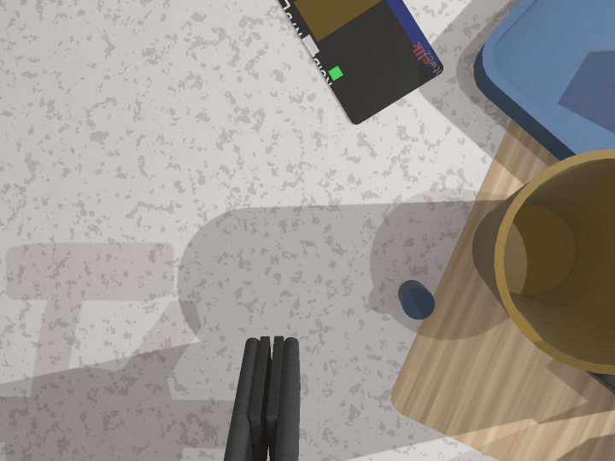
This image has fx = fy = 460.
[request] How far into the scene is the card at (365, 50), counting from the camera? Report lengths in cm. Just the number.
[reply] 23.9
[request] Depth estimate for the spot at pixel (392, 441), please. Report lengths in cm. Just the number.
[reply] 23.9
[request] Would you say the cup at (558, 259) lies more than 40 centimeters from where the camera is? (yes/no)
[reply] No.
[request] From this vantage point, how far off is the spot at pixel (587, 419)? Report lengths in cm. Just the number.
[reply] 22.6
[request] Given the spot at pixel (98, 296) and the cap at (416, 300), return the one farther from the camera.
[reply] spot at pixel (98, 296)
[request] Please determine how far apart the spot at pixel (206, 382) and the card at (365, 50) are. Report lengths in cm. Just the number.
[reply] 19.8
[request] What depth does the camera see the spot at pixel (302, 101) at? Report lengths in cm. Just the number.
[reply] 24.4
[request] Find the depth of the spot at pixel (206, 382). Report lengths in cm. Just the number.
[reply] 25.2
